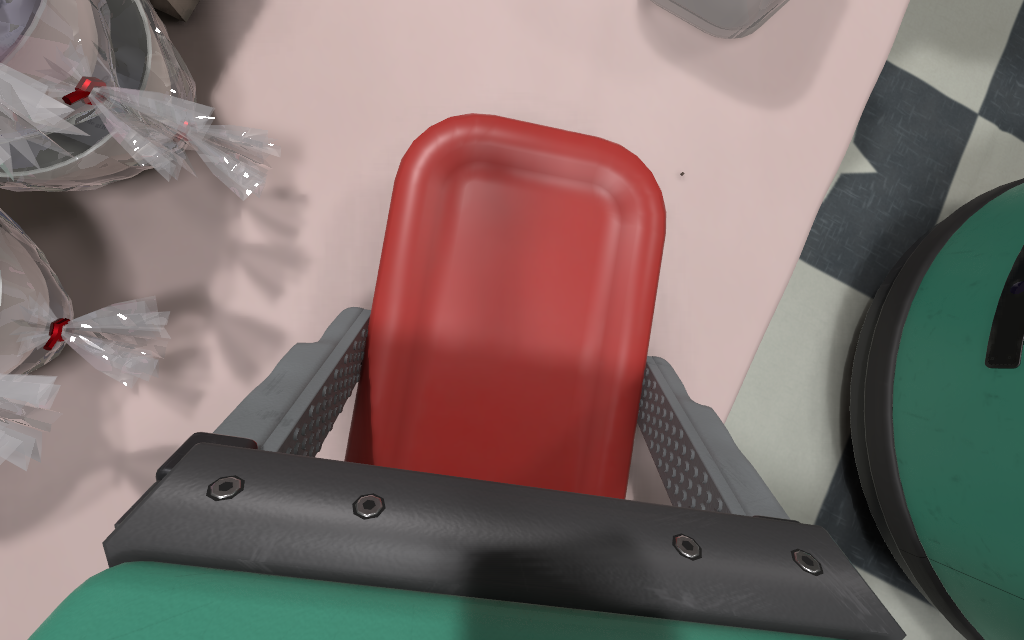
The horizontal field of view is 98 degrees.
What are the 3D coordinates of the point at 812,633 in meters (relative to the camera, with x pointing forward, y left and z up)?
(0.064, -0.043, -0.045)

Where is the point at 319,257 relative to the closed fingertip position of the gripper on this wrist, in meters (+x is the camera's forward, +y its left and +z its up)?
(0.024, 0.080, 0.040)

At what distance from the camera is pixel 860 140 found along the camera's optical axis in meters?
0.577

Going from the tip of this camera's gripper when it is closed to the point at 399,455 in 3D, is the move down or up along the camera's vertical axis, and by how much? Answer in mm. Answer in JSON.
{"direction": "down", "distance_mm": 33}

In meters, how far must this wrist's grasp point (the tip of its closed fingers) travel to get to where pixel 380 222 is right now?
0.083

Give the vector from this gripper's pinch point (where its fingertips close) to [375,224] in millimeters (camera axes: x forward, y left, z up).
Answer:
(27, 57, 55)

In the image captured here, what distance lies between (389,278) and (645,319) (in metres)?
0.090

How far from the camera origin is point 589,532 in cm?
7.0

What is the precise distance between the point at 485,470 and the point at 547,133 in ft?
0.392

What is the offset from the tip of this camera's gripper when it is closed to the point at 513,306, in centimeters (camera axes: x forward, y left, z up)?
(-0.8, -0.2, 1.8)

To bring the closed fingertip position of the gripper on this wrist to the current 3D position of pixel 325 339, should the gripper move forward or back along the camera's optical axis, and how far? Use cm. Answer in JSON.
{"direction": "back", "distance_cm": 3.2}

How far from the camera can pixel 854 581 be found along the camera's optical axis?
7.1cm

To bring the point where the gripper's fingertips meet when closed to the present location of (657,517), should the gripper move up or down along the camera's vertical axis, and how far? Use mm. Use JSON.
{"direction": "down", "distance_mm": 20}

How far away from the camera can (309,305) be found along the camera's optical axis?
0.186m

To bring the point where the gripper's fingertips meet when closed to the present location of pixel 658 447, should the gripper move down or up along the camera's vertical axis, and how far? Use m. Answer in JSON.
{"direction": "down", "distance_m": 0.026}

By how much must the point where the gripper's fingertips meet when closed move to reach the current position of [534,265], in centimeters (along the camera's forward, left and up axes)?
(-0.7, -1.0, 3.3)

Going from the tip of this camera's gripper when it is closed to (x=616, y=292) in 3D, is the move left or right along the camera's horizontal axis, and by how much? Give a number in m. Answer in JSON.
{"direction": "right", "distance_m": 0.039}

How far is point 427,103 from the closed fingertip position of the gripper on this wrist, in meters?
0.121

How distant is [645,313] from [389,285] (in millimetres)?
89

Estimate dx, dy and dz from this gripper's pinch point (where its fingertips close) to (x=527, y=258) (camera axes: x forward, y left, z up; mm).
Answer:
(-7, -7, 35)
